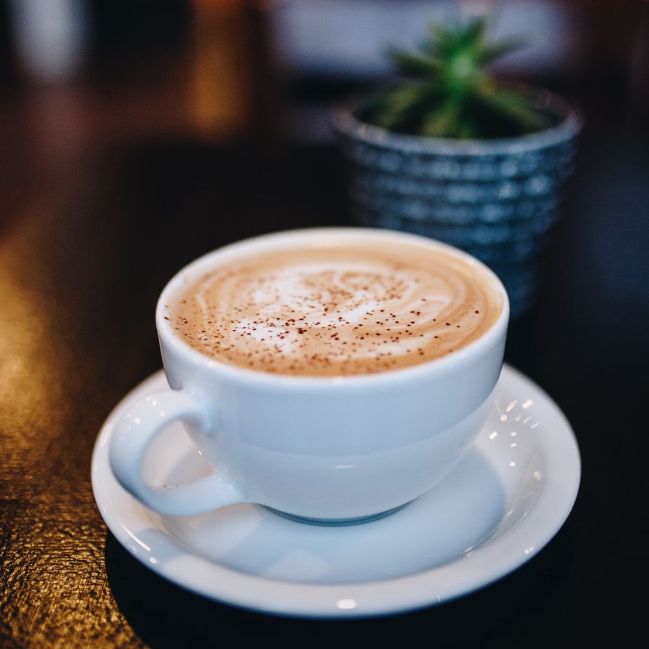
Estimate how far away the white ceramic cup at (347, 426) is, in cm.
23.1
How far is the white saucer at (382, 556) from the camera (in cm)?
24.4
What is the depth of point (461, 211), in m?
0.365
